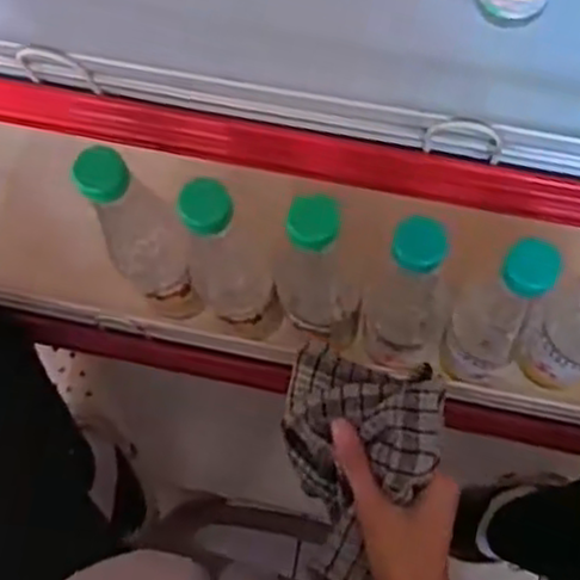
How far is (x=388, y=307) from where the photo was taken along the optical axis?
568 millimetres

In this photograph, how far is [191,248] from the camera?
1.869ft

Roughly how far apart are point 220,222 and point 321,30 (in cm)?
16.2

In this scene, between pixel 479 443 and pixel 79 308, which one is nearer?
pixel 79 308

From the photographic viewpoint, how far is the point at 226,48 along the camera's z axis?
554mm

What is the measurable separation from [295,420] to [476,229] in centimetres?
17.5

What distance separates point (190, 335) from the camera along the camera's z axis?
0.707 metres

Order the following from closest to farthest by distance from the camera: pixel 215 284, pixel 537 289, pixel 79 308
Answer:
pixel 537 289, pixel 215 284, pixel 79 308

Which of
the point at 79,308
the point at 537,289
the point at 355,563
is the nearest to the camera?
the point at 537,289

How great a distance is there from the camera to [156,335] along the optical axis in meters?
0.699

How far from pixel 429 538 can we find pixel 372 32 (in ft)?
1.053

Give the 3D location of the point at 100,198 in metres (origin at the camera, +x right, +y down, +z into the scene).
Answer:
(-0.107, -0.052, 0.477)

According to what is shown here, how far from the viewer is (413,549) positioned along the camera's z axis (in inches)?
20.11

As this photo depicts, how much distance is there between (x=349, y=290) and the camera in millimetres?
573

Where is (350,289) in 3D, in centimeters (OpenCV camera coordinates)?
(4.2, -0.1, 57.2)

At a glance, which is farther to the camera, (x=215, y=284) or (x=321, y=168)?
(x=215, y=284)

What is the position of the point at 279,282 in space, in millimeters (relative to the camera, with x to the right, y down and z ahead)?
(-7, -6, 580)

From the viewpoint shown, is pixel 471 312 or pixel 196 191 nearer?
pixel 196 191

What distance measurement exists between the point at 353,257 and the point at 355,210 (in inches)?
1.29

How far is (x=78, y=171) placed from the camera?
0.481 metres

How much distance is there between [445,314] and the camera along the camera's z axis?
57.0 centimetres

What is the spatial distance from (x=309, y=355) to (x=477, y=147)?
0.177 meters

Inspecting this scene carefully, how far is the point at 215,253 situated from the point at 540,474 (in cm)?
47.3
